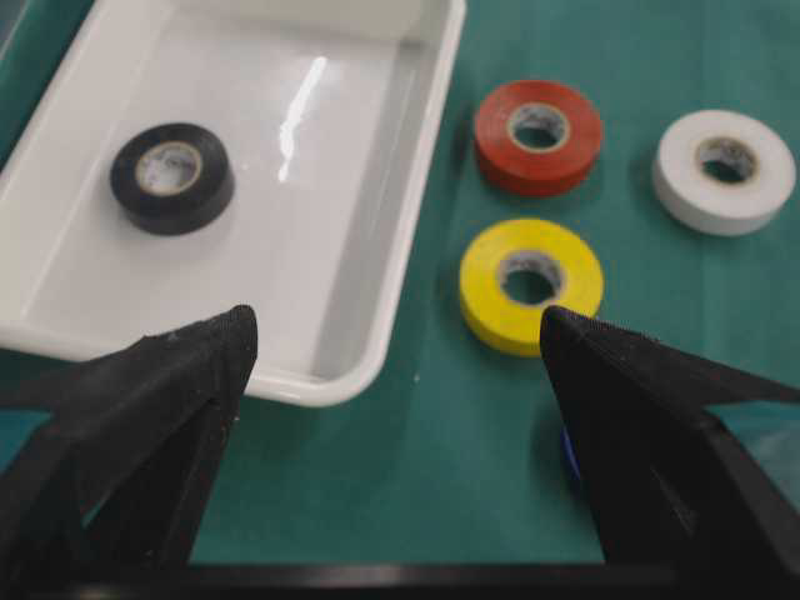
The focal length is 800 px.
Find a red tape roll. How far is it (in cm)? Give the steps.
Position in the image: (523, 168)
Edge pixels: (475, 139), (601, 139)
Span in pixels = 601 - 475 = 126 px
Actual span ~ 7.3 cm
Distance = focal length * actual span / span in pixels = 800 * 7.3 / 126 = 46.3 cm
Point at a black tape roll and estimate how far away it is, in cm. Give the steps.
Position in the image: (170, 174)
Edge pixels: (121, 205), (225, 153)
Span in pixels = sqrt((225 - 121)**2 + (205 - 153)**2) = 116 px
Actual span ~ 6.4 cm
Distance = focal length * actual span / span in pixels = 800 * 6.4 / 116 = 44.1 cm
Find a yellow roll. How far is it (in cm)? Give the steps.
Position in the image: (526, 244)
Edge pixels: (468, 325), (582, 241)
Span in pixels = sqrt((582 - 468)**2 + (325 - 241)**2) = 142 px
Actual span ~ 7.7 cm
Distance = focal length * actual span / span in pixels = 800 * 7.7 / 142 = 43.4 cm
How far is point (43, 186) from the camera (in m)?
0.443
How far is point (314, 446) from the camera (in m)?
0.393
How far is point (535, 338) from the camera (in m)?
0.400
